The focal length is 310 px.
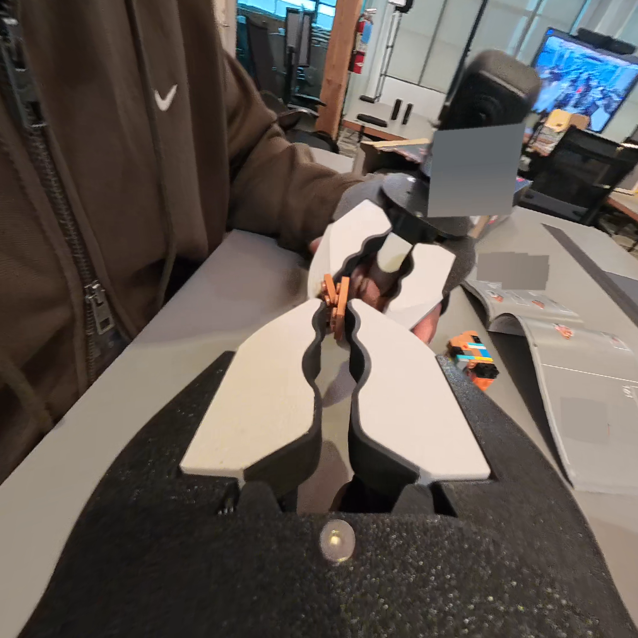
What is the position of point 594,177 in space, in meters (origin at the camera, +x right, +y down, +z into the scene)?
(1.689, -0.857, 1.808)

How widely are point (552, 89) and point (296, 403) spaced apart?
6877 mm

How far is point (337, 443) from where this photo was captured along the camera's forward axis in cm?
21.0

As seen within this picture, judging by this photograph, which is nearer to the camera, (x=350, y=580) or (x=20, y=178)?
(x=350, y=580)

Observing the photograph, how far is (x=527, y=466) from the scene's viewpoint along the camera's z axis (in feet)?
0.21

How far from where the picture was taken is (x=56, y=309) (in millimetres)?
169

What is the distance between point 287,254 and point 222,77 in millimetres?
170

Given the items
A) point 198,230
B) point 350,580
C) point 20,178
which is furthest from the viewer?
point 198,230

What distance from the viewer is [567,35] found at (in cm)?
425.9

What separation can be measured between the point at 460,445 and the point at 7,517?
0.21 metres

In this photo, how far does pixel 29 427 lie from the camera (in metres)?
0.18

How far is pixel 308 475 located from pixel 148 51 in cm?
26.5

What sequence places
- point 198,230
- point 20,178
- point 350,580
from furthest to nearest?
point 198,230
point 20,178
point 350,580

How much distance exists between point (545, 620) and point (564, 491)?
0.086 ft

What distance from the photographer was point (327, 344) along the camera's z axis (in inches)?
10.89

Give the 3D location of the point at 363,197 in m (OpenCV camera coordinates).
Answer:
(0.031, -0.082, 0.212)

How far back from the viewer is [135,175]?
20.3 cm

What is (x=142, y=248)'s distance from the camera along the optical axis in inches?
8.84

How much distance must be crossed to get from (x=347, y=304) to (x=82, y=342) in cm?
16.7

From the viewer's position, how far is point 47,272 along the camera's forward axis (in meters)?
0.16

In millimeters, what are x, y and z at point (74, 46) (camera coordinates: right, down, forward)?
(-118, -132, 160)

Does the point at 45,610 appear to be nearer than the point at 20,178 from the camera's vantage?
Yes
